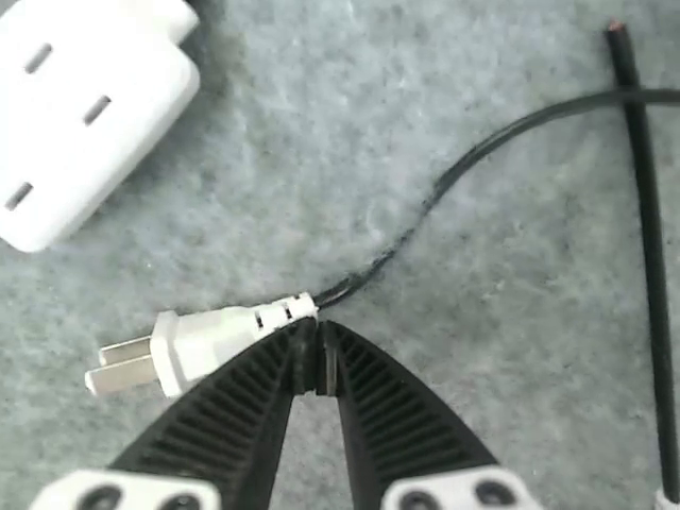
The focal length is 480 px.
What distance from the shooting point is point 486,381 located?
14.5cm

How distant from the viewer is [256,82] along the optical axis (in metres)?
0.115

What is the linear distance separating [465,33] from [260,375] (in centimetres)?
9.3

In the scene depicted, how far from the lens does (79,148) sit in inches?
3.91

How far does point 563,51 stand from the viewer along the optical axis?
0.393 ft

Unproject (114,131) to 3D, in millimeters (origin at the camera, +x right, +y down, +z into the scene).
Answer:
(-45, -24, 100)

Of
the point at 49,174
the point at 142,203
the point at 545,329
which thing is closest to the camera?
the point at 49,174

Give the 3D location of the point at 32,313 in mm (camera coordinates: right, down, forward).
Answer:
(-79, 17, 126)

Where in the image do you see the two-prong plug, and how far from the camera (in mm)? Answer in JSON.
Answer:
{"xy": [214, 340], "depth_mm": 127}

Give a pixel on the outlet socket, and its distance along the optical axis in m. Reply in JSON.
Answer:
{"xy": [73, 107], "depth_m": 0.098}

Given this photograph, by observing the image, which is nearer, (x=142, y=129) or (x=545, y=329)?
(x=142, y=129)

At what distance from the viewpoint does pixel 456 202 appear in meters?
0.128

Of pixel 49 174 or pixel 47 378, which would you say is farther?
pixel 47 378

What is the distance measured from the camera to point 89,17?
0.095 m

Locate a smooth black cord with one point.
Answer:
(479,149)

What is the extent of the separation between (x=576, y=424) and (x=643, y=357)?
0.096 feet

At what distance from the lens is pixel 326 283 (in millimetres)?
132

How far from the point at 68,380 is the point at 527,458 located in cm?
14.0

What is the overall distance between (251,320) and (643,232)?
0.112 metres

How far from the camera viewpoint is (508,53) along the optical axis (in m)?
0.119
